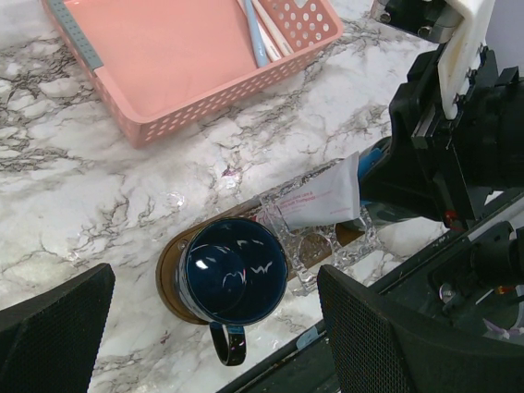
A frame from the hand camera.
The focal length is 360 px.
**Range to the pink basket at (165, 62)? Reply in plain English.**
Looking through the camera, the pink basket at (165, 62) is about 43.4 centimeters away.

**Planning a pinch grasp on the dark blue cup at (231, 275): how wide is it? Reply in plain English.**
Side to side, the width of the dark blue cup at (231, 275) is about 8.6 centimeters.

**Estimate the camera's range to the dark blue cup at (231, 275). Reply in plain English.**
In this image, the depth of the dark blue cup at (231, 275) is roughly 36.9 centimeters.

